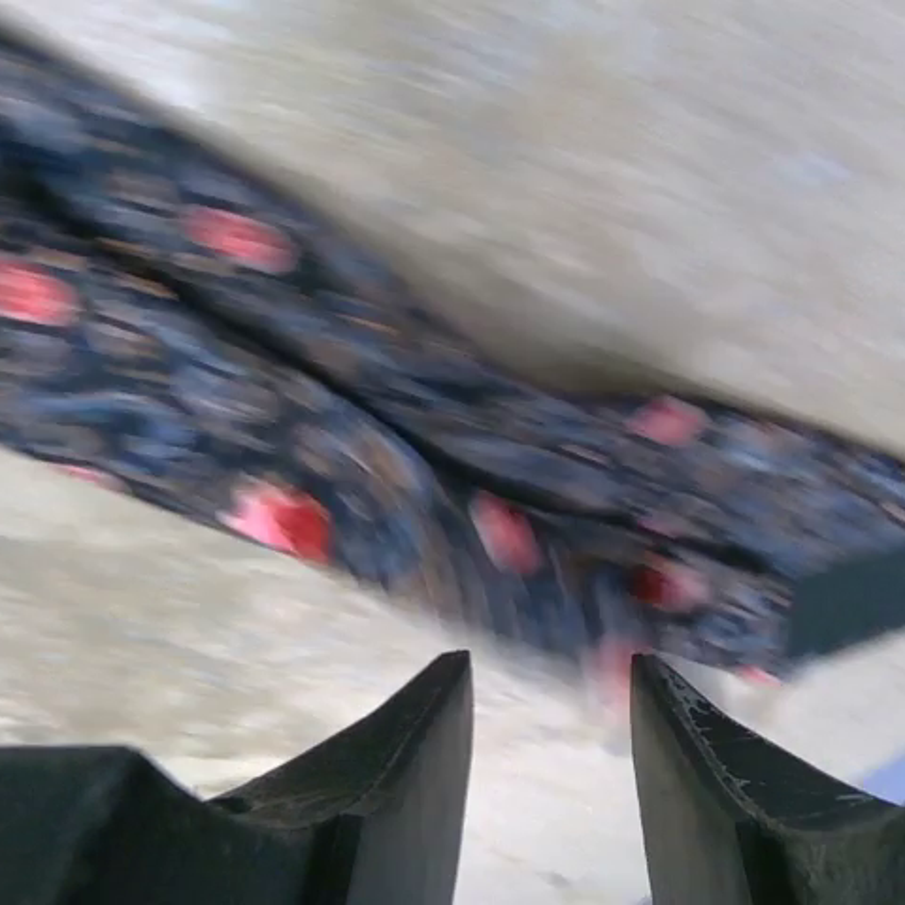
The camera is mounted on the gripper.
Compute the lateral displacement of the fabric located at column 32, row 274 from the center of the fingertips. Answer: left 79 millimetres
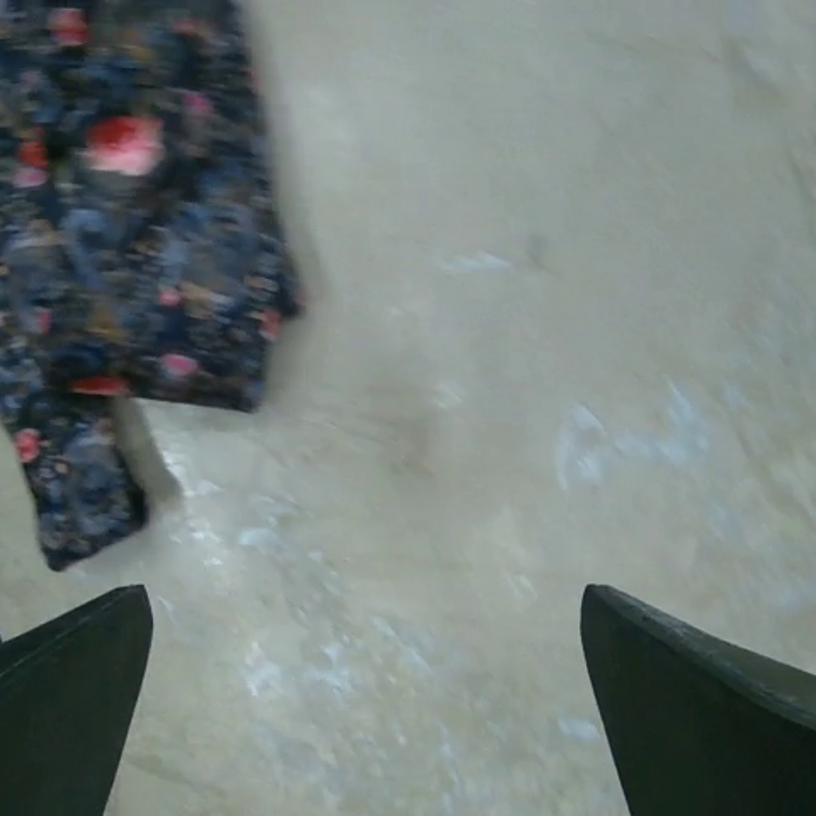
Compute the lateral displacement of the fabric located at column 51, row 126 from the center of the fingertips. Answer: left 110 millimetres
